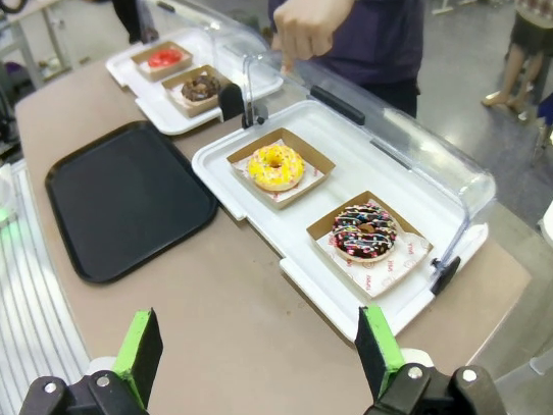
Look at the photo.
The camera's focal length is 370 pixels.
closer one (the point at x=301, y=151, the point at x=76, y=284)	point at x=76, y=284
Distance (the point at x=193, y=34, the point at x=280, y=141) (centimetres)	58.6
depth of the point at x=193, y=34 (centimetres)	101.6
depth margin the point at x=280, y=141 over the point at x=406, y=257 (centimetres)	18.1
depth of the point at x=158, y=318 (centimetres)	47.6
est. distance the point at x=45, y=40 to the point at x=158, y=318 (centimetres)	389.4
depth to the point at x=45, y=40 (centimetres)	302.7
